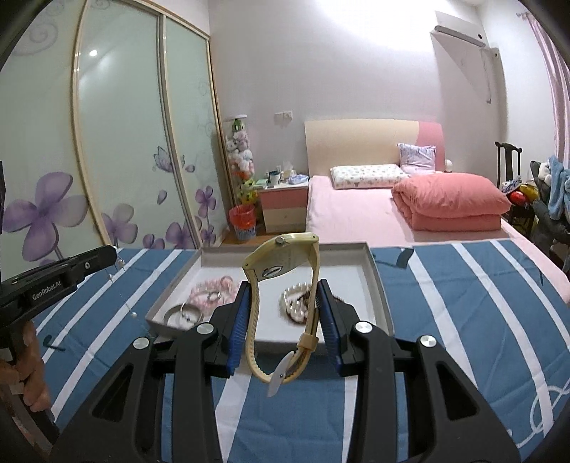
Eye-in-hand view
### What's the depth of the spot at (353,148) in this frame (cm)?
194.7 centimetres

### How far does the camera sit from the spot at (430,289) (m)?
0.282 metres

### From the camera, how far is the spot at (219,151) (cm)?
212.1 centimetres

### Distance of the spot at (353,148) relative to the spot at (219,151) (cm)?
136.0 centimetres

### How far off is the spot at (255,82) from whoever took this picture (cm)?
184.6 centimetres

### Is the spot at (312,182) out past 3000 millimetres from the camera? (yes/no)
No

